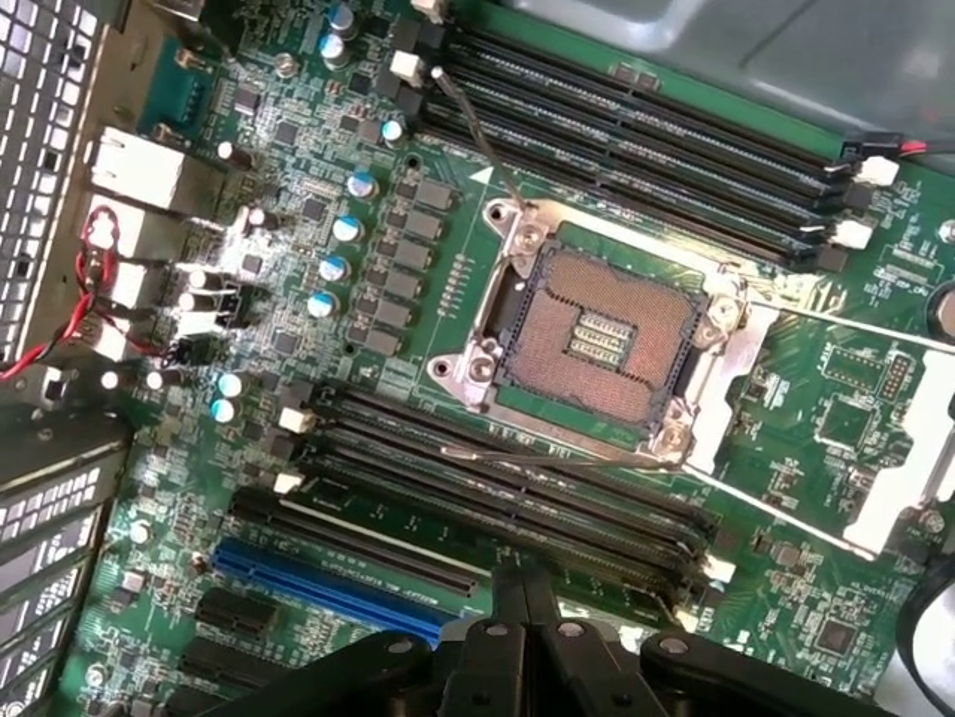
For my lab report, what is the width of the square silver-framed processor socket (inches)? 3.4
Please tell me the depth of the green motherboard as seen from the camera. In inches, please. 8.1
